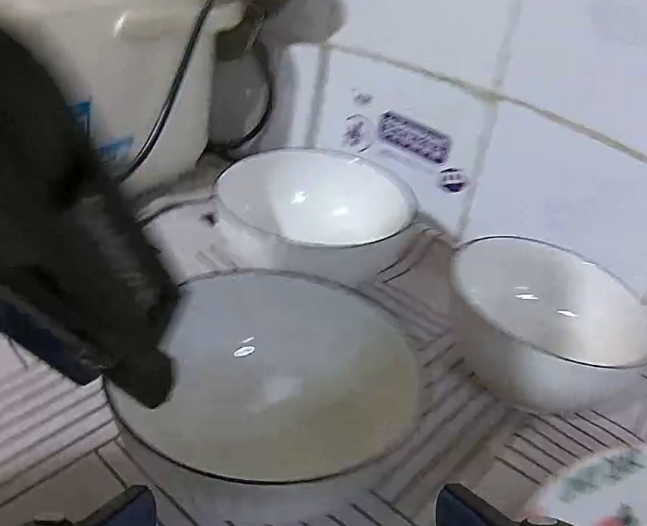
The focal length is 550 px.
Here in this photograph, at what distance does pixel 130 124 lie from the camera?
1.213 ft

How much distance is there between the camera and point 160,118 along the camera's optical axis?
1.160ft

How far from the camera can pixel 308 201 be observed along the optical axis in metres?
0.365

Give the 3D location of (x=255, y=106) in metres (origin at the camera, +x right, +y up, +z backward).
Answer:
(-0.060, 0.145, -0.498)

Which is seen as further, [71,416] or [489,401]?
[489,401]

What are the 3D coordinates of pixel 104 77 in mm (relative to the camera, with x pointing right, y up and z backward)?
(-140, 127, -336)

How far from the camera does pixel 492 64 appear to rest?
1.163ft

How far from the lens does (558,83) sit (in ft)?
1.079

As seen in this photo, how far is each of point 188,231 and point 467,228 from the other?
0.200 m

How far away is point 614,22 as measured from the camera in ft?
0.951

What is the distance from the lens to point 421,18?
37.6 centimetres

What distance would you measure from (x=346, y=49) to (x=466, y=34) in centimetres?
10.4

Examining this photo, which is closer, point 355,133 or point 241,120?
point 355,133

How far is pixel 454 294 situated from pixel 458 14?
0.709ft

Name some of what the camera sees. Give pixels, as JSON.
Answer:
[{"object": "large bowl", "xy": [274, 389]}]

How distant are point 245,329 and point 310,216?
155 millimetres

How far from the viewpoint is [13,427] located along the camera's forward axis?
217mm

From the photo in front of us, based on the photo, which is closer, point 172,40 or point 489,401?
point 489,401
